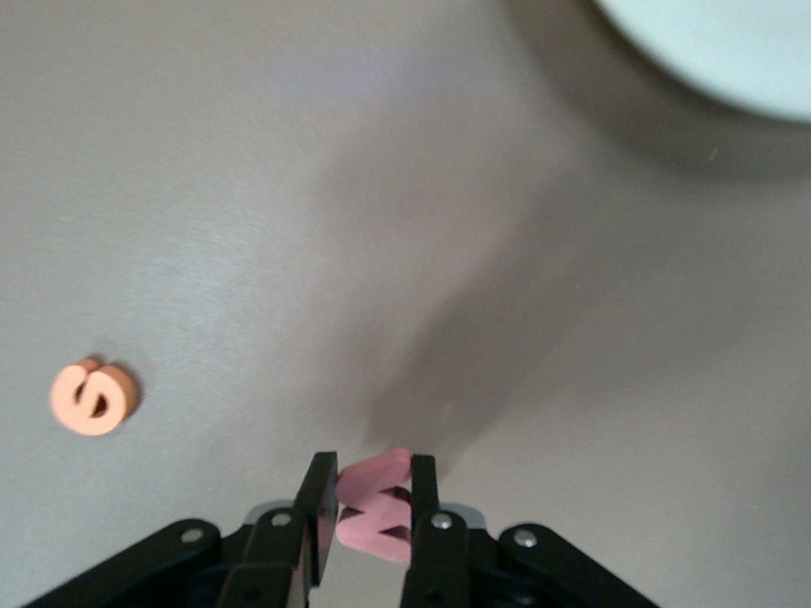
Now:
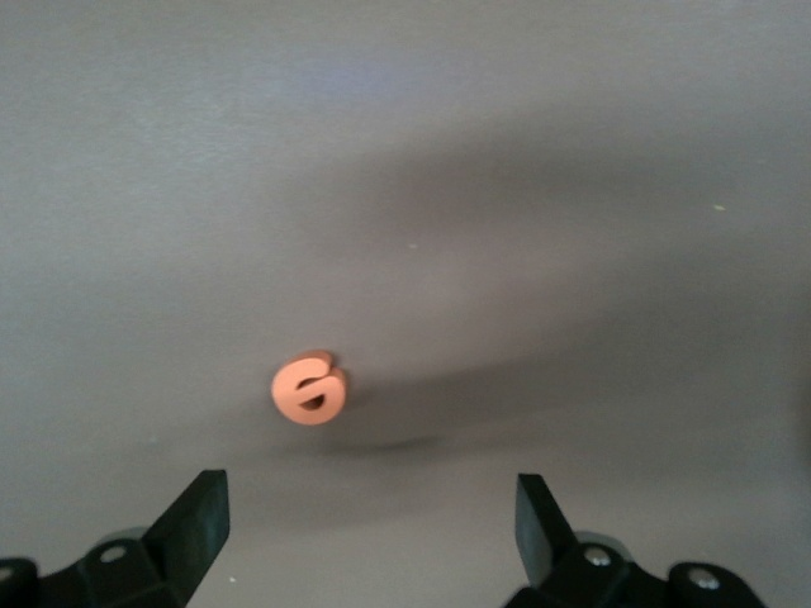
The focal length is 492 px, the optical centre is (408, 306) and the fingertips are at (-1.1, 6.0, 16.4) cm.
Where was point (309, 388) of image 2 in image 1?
[86, 392]
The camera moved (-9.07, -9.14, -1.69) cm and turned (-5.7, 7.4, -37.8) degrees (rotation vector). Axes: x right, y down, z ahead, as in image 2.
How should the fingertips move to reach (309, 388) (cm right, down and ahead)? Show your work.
Same point in image 1: (86, 392)
Lens distortion: small
Without the rotation = (86, 392) rotated by (5.7, -7.4, 37.8) degrees = (20, 92)
Disparity in y = 92 - 388 = -296 px
Pixels from centre = 92 - 306 = -214 px
Depth = (focal length × move down - pixels from centre × move ahead) / disparity = (492 × (-9.14) - (-214) × (-1.69)) / (-296) = (-4496.88 - 361.66) / (-296) = -4858.54 / (-296) = 16.4 cm
Right of the camera = (x - centre x) × depth / focal length = (309 - 408) × 16.4 / 492 = -3.3 cm
Down from the camera = (y - centre y) × depth / focal length = (388 - 306) × 16.4 / 492 = 2.7 cm
Offset = (right, down, depth) - fingertips = (-3.3, 2.7, 16.4) - (-1.1, 6.0, 16.4) = (-2.2, -3.3, 0.0) cm
If I closed now, would that point be between the fingertips? no
